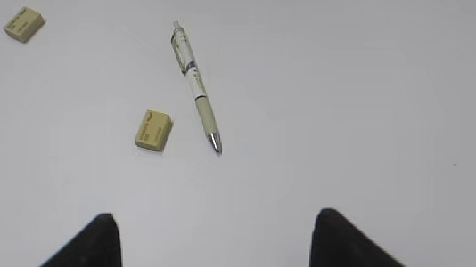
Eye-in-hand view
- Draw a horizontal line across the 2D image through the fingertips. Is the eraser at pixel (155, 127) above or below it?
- Above
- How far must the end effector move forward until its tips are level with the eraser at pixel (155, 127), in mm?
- 248 millimetres
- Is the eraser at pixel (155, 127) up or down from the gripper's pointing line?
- Down
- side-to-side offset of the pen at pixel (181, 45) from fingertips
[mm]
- Left by 28 millimetres
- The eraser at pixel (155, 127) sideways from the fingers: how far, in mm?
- Left by 48 millimetres
